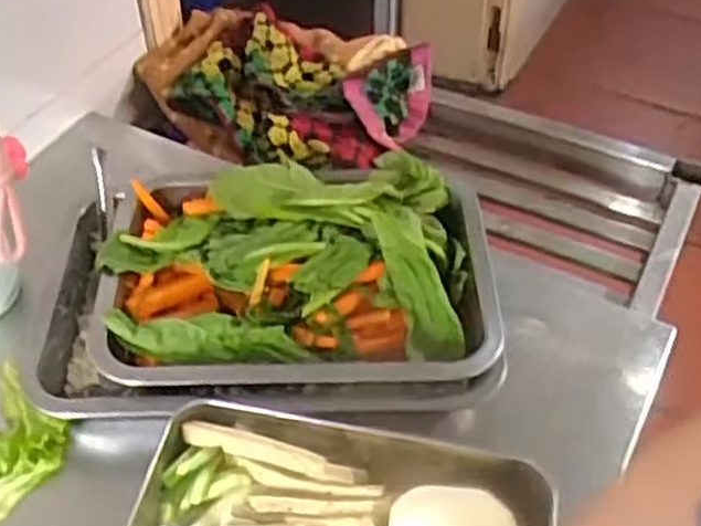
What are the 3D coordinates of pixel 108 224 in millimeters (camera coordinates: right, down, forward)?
(-186, -29, 662)

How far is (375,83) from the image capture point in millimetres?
857

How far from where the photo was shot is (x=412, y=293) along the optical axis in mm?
592

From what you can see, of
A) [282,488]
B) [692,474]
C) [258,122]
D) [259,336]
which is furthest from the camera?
[258,122]

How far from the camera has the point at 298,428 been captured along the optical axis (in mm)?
529

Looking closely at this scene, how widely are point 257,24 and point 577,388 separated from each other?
0.44 meters

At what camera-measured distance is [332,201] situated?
1.986 feet

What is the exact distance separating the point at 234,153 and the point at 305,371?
1.075ft

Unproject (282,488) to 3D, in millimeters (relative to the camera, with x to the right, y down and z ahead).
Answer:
(-40, 129, 511)

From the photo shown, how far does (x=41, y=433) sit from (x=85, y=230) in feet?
0.54

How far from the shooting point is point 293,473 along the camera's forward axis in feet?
1.68

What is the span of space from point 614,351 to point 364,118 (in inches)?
13.36

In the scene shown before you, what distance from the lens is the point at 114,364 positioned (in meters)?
0.54

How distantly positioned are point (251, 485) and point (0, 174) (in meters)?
0.26

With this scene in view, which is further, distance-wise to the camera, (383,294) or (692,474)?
(383,294)

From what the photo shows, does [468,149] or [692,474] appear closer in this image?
[692,474]

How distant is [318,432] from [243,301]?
0.381 ft

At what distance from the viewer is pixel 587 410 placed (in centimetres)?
58.2

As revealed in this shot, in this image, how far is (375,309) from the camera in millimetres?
595

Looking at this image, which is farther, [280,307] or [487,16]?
[487,16]

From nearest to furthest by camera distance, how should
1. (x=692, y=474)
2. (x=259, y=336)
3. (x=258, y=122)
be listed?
(x=692, y=474), (x=259, y=336), (x=258, y=122)

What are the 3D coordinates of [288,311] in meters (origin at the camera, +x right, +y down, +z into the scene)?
(-0.042, 0.032, 0.588)

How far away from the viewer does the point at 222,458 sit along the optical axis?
52.3 centimetres
